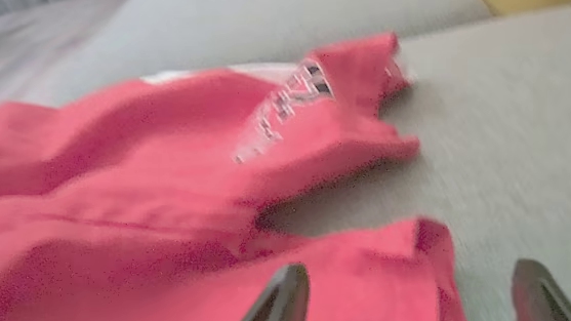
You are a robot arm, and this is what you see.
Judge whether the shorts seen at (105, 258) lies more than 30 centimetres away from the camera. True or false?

False

